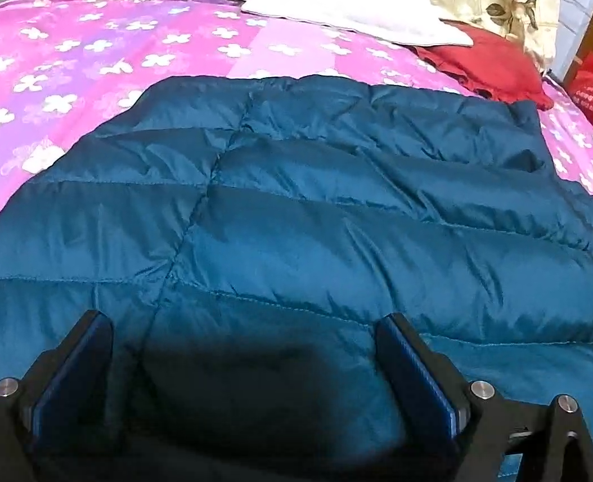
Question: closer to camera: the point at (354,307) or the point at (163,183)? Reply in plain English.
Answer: The point at (354,307) is nearer the lens.

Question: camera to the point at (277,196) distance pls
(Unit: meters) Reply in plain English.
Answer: The point at (277,196) sits about 0.15 meters away.

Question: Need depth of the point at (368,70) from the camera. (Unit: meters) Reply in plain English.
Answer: Roughly 0.43 meters.

